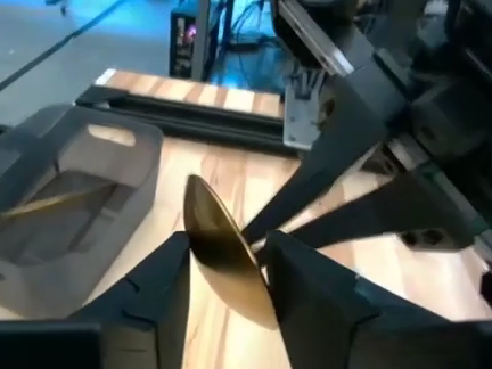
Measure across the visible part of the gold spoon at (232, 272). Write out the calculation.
Actual span ≈ 4.4 cm
Edge pixels: (185, 189), (262, 325)
Span in the image = √((262 − 185)² + (325 − 189)²) = 156 px
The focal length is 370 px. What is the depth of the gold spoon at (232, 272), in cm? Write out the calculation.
Depth = focal length × actual span / span in the image = 370 × 4.4 / 156 = 10.4 cm
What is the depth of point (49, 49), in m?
2.797
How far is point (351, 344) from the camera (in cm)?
6.0
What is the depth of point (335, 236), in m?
0.134
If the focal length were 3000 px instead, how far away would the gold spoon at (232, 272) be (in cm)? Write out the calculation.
Depth = focal length × actual span / span in the image = 3000 × 4.4 / 156 = 84.6 cm
